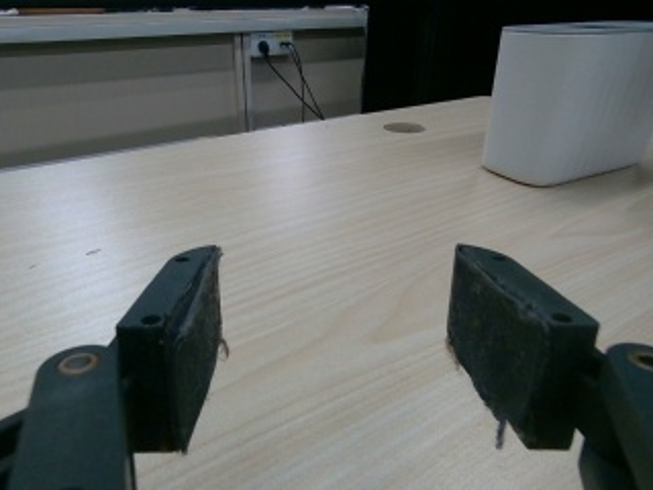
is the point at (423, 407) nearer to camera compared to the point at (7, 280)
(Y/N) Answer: Y
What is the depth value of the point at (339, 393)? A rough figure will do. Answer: roughly 167 millimeters
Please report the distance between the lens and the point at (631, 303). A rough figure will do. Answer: roughly 225 millimeters
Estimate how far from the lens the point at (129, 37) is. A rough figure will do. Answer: roughly 1301 millimeters
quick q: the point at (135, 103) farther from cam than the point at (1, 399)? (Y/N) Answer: Y
